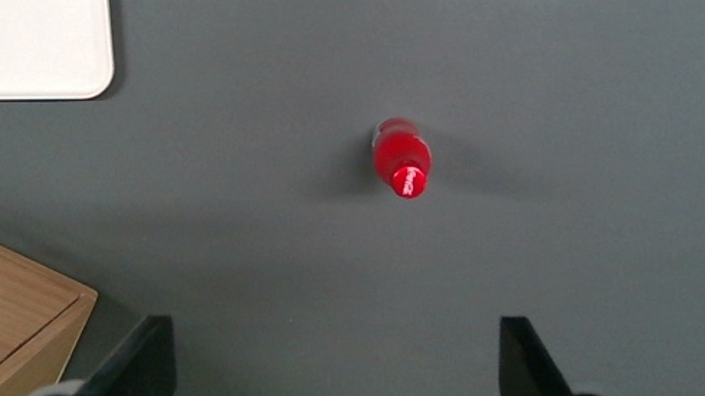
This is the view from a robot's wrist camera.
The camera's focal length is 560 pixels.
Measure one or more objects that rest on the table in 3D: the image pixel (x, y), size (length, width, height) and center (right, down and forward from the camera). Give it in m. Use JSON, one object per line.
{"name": "red bottle", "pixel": [402, 157], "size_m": [0.045, 0.042, 0.171], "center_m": [0.044, -0.047, 0.531]}

